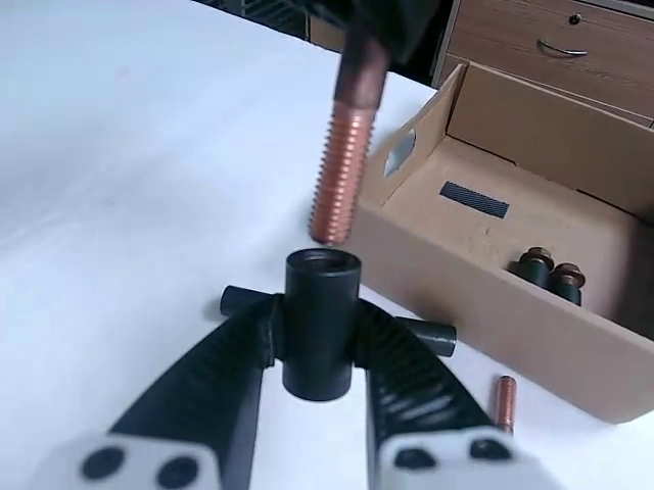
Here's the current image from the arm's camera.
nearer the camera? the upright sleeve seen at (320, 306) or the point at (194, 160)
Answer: I'd say the upright sleeve seen at (320, 306).
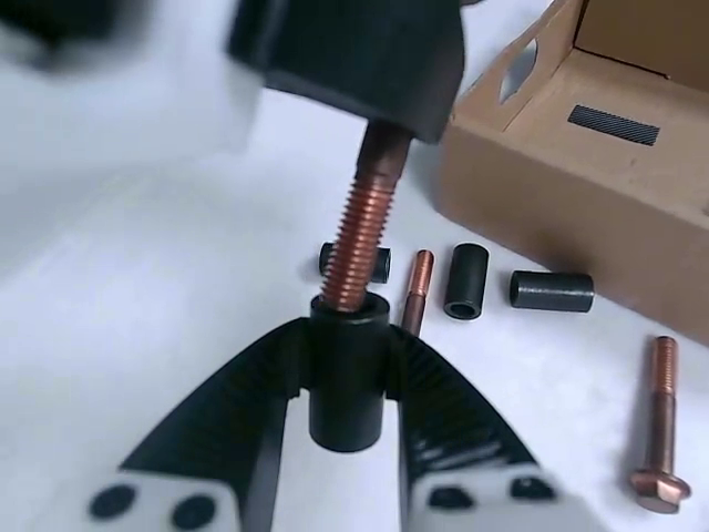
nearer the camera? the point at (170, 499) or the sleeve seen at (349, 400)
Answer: I'd say the point at (170, 499).
